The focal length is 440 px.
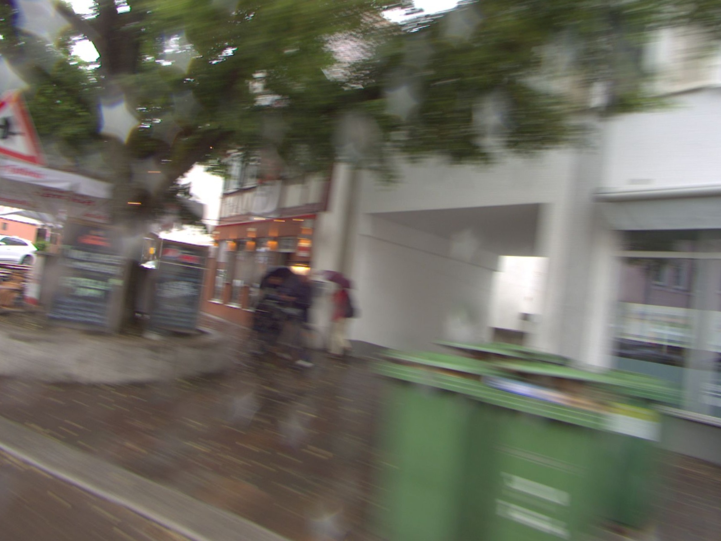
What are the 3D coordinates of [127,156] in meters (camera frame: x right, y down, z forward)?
(-3.31, -1.55, 6.25)

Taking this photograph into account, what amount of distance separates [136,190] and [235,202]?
7.88m

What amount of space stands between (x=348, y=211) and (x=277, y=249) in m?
2.23

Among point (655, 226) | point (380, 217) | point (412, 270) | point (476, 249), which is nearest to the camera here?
point (655, 226)

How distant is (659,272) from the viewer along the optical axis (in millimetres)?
10603

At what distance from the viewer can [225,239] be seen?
14.1m

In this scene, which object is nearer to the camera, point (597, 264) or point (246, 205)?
point (597, 264)

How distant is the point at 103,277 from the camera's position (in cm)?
535

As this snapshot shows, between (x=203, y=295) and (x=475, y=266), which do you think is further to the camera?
(x=475, y=266)

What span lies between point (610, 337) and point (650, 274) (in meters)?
5.56

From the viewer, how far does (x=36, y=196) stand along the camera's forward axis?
9238 millimetres

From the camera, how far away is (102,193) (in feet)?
22.4

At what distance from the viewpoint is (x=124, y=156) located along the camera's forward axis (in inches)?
245

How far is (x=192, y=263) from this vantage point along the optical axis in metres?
6.60

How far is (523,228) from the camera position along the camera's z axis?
9087 mm

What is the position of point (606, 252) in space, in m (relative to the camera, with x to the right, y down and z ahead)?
(3.46, -0.24, 6.38)

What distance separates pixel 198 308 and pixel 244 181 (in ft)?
25.7

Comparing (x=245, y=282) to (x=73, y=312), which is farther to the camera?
(x=245, y=282)

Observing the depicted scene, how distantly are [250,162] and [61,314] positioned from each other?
3441mm

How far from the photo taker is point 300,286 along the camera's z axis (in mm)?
7854

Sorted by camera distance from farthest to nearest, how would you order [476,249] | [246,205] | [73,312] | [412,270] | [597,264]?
[246,205] > [476,249] > [412,270] > [597,264] > [73,312]

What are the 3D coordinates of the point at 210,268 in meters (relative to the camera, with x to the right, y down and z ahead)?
(-2.28, -0.04, 6.69)

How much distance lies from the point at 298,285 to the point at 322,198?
296cm
